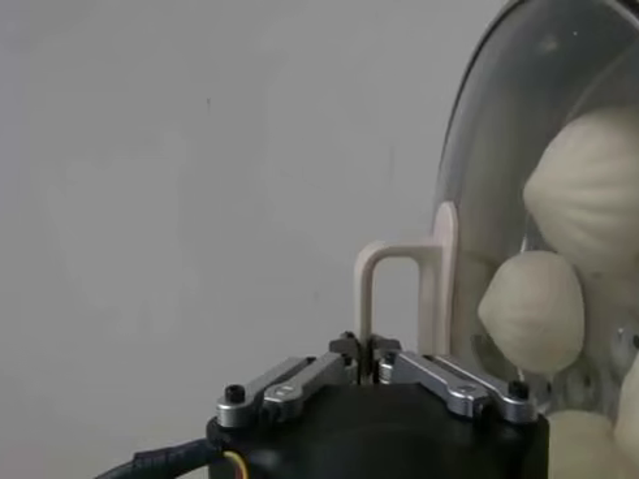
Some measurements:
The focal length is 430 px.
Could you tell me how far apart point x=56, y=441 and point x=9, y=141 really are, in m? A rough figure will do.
0.39 meters
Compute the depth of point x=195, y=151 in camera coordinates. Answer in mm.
513 millimeters
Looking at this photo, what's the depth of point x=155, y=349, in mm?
556 millimeters
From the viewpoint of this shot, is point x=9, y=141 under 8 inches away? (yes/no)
No
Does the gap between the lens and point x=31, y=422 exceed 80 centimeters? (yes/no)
No
